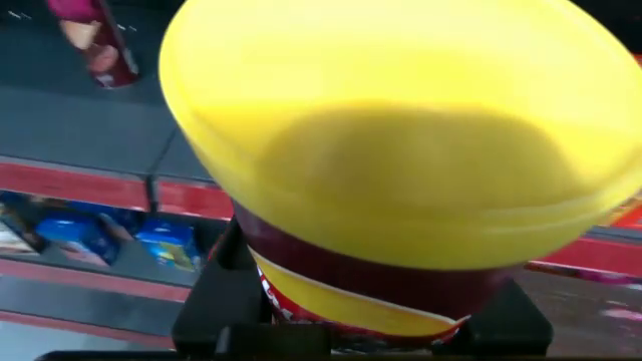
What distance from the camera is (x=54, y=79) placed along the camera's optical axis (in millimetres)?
465

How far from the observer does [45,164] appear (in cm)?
38.3

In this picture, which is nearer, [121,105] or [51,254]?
[121,105]

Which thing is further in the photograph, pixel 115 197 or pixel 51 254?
pixel 51 254

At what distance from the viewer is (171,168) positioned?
37.1 centimetres

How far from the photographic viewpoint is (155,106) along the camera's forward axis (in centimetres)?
42.6

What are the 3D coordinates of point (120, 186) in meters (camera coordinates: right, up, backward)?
(-0.234, -0.008, -0.387)

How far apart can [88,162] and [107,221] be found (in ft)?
1.257

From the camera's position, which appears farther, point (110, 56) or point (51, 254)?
point (51, 254)

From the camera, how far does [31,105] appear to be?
43.3cm

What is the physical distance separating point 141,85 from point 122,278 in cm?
44.9

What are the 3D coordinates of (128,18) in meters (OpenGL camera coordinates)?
(-0.312, 0.263, -0.537)

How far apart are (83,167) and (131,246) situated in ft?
1.336

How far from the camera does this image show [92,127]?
1.335 feet

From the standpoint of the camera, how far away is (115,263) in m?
0.705

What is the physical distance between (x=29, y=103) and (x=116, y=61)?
12.4 centimetres

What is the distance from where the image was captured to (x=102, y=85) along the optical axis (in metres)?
0.453

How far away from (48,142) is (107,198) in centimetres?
9.3

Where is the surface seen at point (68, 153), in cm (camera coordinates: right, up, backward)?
(-29.4, 3.0, -38.4)

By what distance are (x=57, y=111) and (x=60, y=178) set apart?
96mm

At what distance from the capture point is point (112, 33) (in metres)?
0.441
